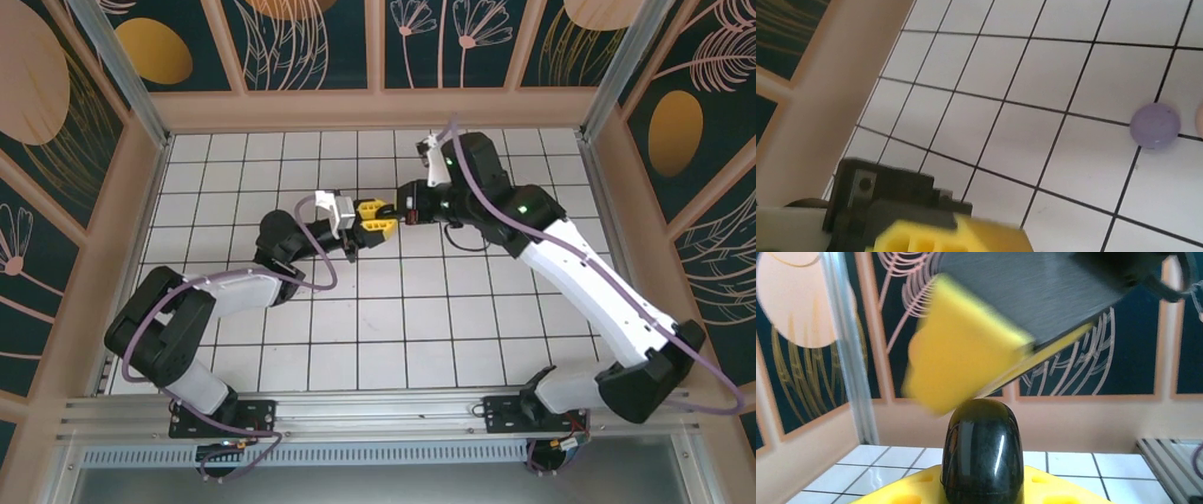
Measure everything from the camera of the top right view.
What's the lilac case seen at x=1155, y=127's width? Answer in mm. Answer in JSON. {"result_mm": 48}
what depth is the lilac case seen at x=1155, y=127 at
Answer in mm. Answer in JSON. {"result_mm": 378}
